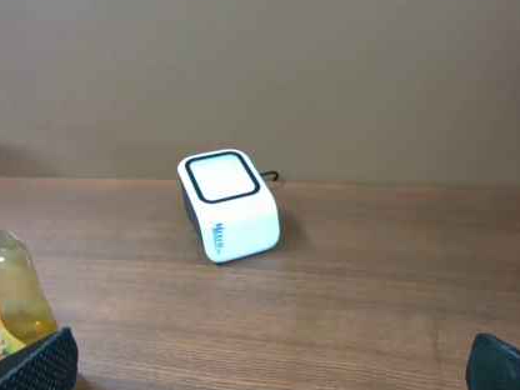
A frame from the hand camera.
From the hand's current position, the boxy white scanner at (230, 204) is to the left.
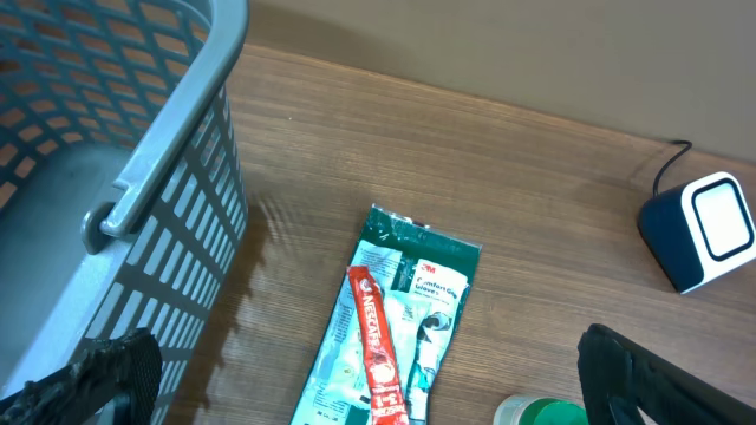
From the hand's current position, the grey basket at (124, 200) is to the left.
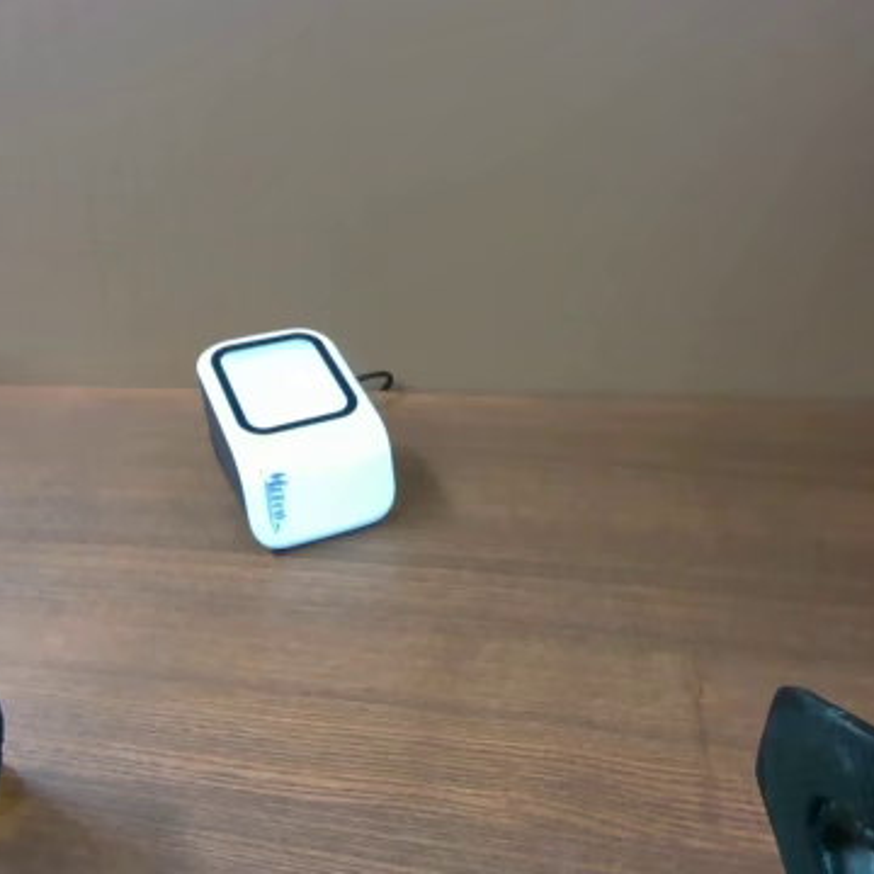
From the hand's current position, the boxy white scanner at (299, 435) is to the left.
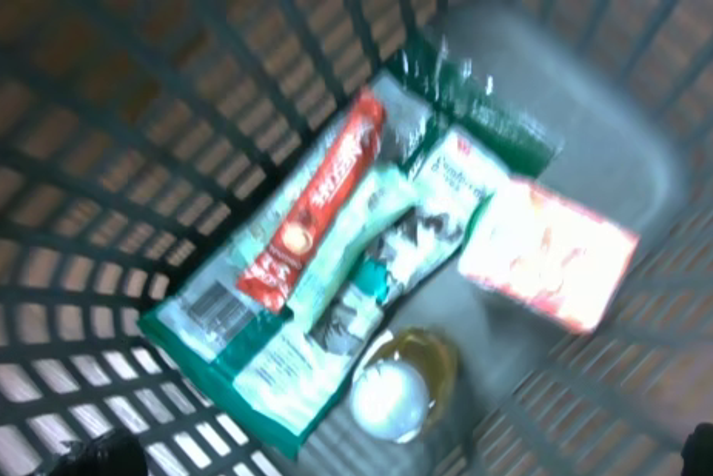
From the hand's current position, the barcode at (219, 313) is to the left.
